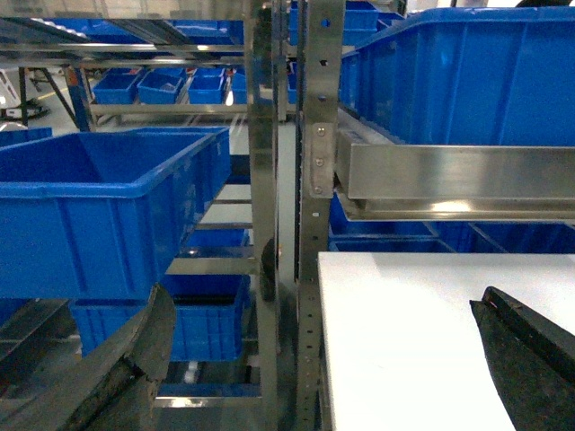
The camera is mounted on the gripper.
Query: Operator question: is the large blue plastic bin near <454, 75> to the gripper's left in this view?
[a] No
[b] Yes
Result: [a] No
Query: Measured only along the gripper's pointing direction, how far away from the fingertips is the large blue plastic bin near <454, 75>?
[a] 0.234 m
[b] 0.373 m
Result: [b] 0.373 m
